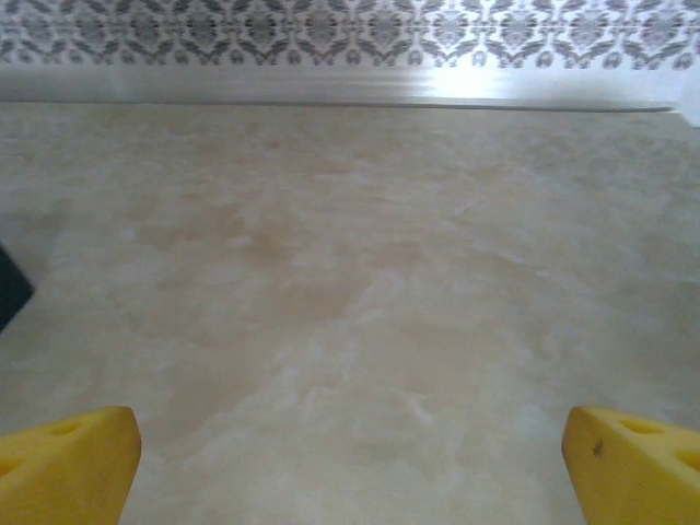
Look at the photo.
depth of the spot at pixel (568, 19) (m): 0.38
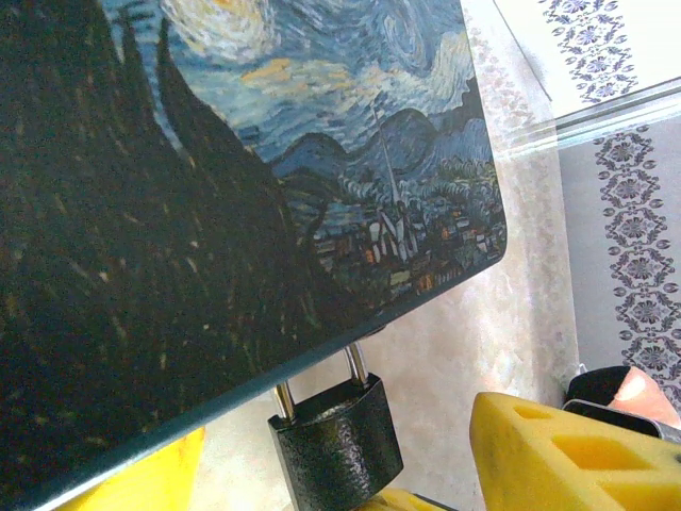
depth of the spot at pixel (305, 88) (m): 0.08
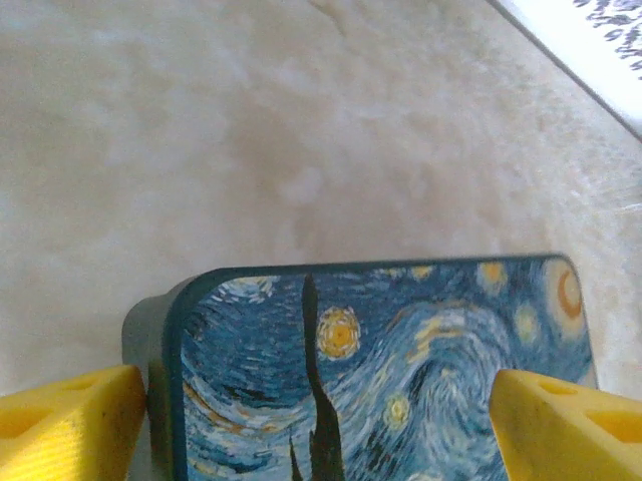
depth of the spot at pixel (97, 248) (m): 0.14
